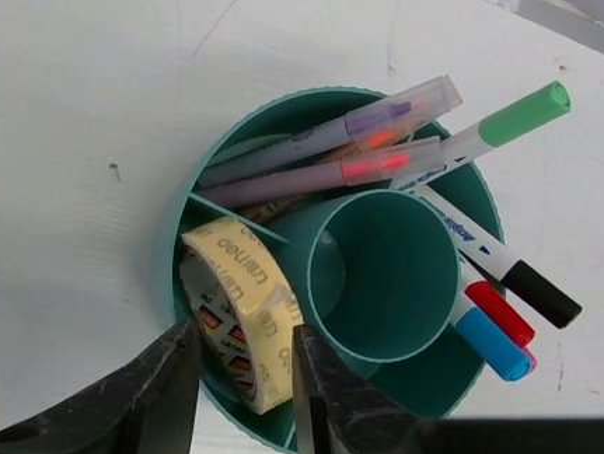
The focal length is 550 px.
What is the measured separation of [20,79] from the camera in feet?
0.875

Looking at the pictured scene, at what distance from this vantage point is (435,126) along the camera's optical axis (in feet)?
0.767

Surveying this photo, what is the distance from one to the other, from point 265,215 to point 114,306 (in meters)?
0.095

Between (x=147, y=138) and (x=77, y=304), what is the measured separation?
9.3 cm

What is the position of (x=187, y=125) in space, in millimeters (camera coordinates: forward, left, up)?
(296, 62, 54)

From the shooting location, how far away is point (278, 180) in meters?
0.236

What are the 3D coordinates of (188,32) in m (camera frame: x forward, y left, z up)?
(0.300, 0.061, 0.104)

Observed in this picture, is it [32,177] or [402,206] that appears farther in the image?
[32,177]

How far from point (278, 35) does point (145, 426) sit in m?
0.278

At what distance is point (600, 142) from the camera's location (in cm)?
40.3

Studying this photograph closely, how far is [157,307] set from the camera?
0.282 meters

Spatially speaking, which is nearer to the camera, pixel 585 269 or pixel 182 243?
pixel 182 243

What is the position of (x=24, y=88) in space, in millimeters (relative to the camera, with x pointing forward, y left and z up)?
(267, 137, 68)

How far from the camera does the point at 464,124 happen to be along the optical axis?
0.362 meters

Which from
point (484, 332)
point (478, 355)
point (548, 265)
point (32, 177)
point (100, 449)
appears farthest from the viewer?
point (548, 265)

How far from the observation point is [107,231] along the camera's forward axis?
27.6 centimetres

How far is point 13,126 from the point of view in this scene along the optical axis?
10.38 inches

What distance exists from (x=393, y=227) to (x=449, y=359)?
72 millimetres

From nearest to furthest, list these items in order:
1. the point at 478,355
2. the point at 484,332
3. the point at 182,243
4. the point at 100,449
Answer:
1. the point at 100,449
2. the point at 182,243
3. the point at 484,332
4. the point at 478,355

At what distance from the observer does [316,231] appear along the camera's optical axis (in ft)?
0.614

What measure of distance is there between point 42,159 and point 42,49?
55 mm

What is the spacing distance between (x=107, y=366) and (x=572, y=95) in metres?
0.349

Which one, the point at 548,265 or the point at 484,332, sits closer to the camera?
the point at 484,332
